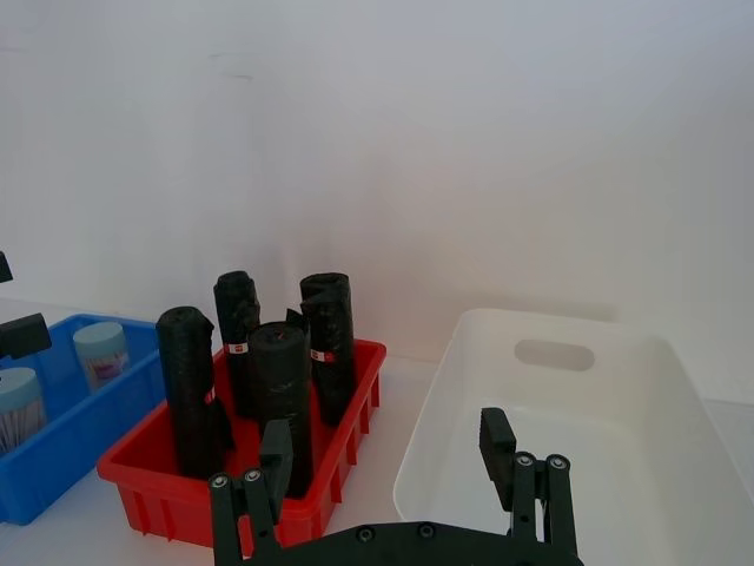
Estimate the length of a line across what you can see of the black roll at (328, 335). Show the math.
True size ~ 16.0 cm
Endpoints: (324, 273), (334, 425)
Apparent size = sqrt((334 - 324)**2 + (425 - 273)**2) = 152 px
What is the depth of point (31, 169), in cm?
68.5
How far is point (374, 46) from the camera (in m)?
0.497
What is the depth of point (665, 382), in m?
0.413
